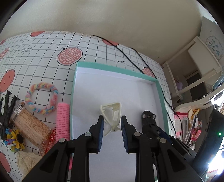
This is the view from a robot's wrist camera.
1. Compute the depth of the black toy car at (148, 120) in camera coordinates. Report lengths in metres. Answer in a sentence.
The black toy car at (148, 120) is at a depth of 0.174 metres.
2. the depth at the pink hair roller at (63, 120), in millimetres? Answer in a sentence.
Seen from the camera, the pink hair roller at (63, 120) lies at a depth of 111 millimetres.
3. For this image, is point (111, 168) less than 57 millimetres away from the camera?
no
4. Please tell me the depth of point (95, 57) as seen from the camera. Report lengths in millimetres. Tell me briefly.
Point (95, 57) sits 211 millimetres from the camera.
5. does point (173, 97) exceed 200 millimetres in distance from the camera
yes
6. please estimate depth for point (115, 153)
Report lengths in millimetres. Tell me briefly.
Point (115, 153) lies at roughly 143 millimetres from the camera.
